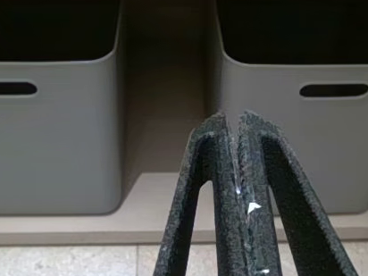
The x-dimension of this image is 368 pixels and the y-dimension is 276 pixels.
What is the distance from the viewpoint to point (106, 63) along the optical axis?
2.021 feet

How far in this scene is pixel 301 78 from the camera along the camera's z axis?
2.086 feet

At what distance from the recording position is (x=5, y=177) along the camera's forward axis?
29.48 inches

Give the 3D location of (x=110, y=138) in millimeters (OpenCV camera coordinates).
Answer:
(-92, 1, 713)

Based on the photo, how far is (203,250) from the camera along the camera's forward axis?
846 mm

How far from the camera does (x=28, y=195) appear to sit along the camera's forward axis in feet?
2.569

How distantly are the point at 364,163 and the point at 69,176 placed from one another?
397 millimetres

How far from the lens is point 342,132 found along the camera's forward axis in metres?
0.708

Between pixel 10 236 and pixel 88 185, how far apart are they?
15.0 centimetres

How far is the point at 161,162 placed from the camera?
891mm

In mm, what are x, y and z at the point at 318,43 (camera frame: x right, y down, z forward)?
(213, -149, 897)

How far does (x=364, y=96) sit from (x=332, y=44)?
25.6 centimetres

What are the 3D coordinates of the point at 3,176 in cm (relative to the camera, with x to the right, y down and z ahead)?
(-23.7, 5.1, 74.5)

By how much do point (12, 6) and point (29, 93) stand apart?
245 mm

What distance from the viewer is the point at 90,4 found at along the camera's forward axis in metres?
0.819

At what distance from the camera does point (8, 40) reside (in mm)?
878
